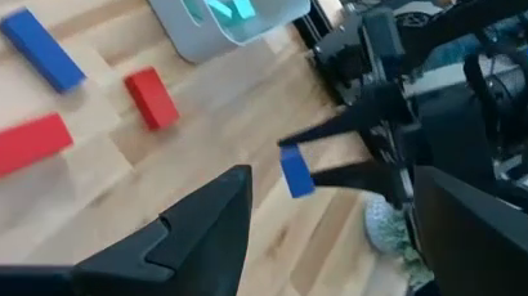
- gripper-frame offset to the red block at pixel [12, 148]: left: 8.9 inches / down: 2.8 inches / forward: 7.1 inches
